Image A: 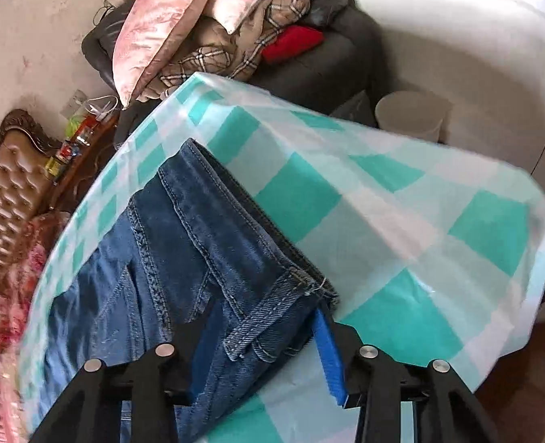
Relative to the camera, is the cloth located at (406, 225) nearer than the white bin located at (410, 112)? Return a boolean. True
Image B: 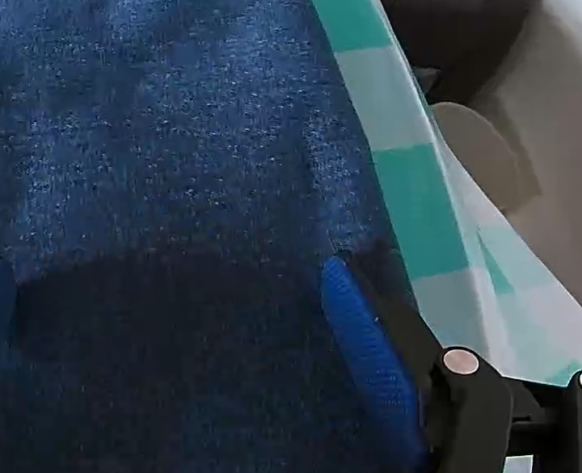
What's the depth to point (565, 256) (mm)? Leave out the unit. 831
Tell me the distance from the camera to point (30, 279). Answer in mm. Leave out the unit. 110
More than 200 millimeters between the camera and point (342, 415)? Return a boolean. False
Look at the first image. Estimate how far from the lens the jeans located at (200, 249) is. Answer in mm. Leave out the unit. 155
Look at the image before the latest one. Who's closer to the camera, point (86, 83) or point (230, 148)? point (230, 148)
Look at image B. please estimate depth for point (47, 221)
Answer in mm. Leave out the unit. 118
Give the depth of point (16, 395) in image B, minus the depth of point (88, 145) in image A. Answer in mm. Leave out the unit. -767
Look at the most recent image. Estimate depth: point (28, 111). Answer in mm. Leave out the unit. 127
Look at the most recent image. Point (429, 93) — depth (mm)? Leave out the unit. 873
